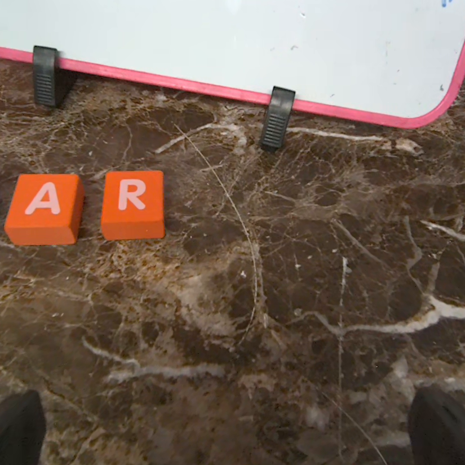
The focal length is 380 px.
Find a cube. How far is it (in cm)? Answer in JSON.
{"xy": [132, 211], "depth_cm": 18.2}
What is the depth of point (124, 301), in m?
0.17
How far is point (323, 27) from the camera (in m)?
0.20
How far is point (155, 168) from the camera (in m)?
0.22
